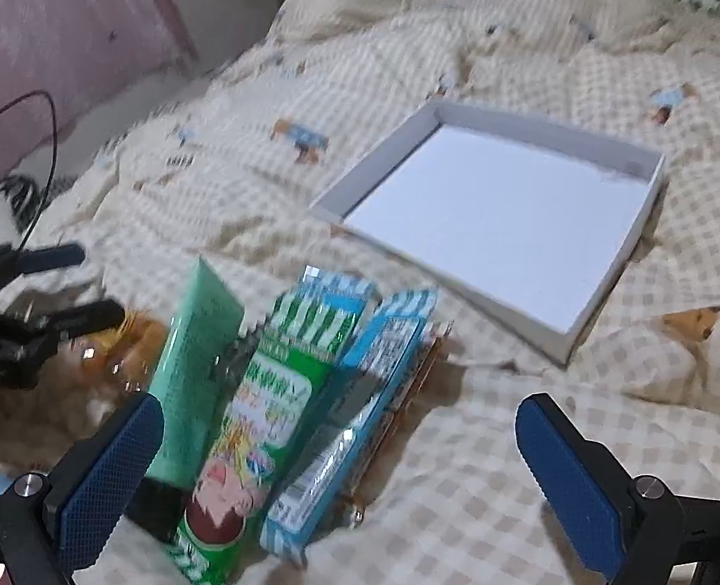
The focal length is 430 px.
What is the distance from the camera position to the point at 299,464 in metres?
0.160

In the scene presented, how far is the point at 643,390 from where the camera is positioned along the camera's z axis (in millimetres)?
173

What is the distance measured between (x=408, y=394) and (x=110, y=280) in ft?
0.796

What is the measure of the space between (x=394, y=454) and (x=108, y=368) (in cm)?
16.2

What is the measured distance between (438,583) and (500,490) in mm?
45

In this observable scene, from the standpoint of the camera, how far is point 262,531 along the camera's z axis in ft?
0.489

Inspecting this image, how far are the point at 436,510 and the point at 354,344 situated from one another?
87 mm

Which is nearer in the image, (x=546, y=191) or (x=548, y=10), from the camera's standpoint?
(x=546, y=191)

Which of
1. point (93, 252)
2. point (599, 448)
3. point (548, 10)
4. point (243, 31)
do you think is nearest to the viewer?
point (599, 448)

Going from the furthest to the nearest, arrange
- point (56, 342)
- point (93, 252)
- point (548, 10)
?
point (548, 10)
point (93, 252)
point (56, 342)

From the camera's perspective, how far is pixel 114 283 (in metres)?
0.289

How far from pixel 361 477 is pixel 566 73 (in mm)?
437

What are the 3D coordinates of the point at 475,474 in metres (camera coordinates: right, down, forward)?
(0.047, 0.073, 0.156)

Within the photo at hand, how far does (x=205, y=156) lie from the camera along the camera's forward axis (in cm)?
47.0

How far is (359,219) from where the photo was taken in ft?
1.325

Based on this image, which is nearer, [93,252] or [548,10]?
[93,252]

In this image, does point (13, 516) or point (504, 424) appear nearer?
point (13, 516)

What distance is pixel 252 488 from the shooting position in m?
0.146

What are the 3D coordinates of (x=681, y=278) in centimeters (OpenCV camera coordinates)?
(21.6, -0.7, 22.6)

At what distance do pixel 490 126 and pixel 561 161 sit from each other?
89 mm

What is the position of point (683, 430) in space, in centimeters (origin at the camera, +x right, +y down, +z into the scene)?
(14.7, 6.4, 14.4)

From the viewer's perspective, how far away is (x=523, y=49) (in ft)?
1.773

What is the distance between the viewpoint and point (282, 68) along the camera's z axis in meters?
0.644
